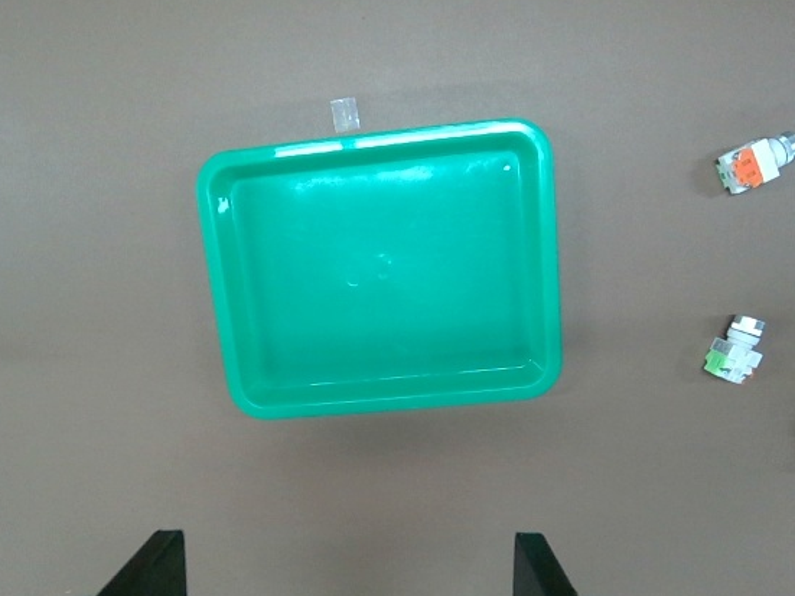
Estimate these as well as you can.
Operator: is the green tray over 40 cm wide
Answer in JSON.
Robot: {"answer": false}
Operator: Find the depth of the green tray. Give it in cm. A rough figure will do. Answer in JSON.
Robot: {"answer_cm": 55}
